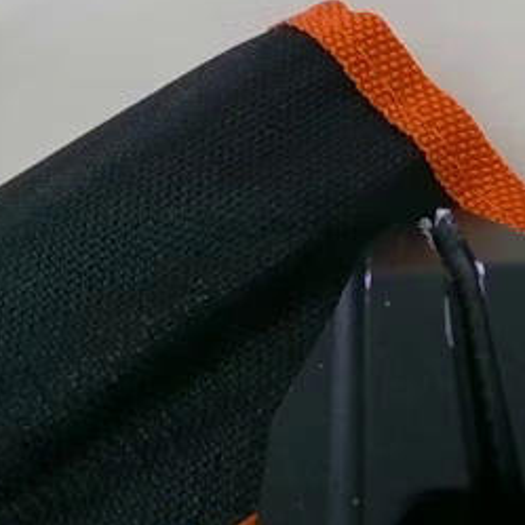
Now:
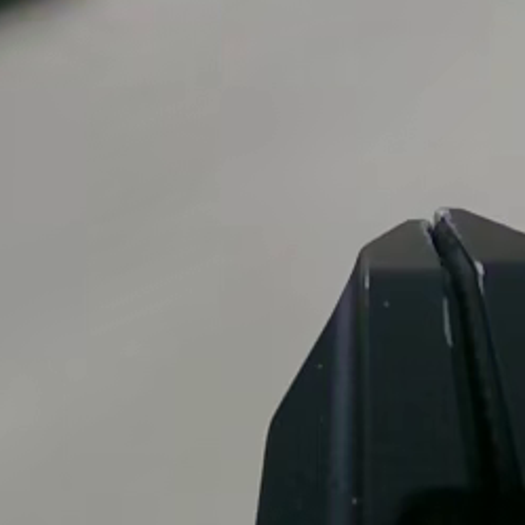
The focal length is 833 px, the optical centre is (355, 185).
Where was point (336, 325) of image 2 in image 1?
on the gripper
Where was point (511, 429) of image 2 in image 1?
on the gripper
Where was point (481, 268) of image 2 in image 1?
on the gripper
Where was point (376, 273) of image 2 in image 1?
on the gripper
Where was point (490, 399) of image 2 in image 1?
on the gripper
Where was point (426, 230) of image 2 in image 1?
on the gripper
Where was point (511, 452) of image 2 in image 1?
on the gripper
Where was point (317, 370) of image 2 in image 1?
on the gripper
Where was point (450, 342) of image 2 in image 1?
on the gripper
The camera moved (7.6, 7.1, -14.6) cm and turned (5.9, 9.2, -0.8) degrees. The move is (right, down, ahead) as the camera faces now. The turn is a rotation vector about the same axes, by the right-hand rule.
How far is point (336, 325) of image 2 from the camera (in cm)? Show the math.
In image 1: it moves with the camera, so can't triangulate
Depth ≈ 7.4 cm
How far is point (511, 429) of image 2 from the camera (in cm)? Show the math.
In image 1: it moves with the camera, so can't triangulate
Depth ≈ 6.0 cm
